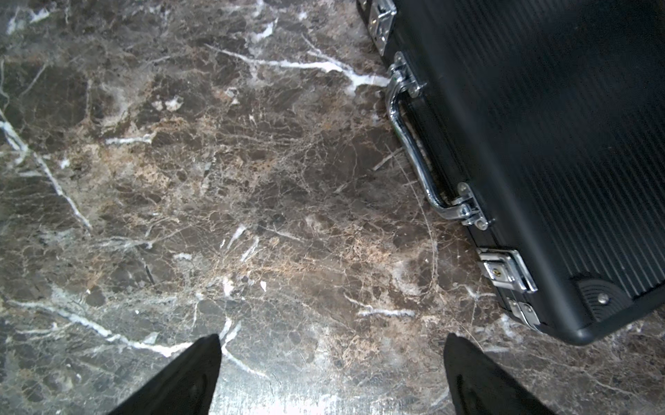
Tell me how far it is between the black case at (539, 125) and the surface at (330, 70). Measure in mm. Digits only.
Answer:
166
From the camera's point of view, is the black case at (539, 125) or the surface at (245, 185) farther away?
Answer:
surface at (245, 185)
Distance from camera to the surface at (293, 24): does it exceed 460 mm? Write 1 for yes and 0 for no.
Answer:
0
